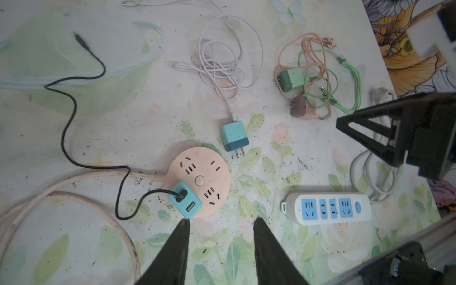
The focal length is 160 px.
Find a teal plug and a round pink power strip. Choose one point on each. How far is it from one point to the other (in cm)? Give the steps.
Teal plug: at (233, 132), depth ≈ 28.7 cm
Round pink power strip: at (198, 167), depth ≈ 25.4 cm
Offset across the image ≈ 7.9 cm
Depth offset = 28.7 − 25.4 = 3.3 cm
Total distance = √(offset across the image² + depth offset²) = √(7.9² + 3.3²) = 8.6 cm
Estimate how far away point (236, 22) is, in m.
0.377
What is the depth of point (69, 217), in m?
0.219
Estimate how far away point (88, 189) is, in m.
0.232
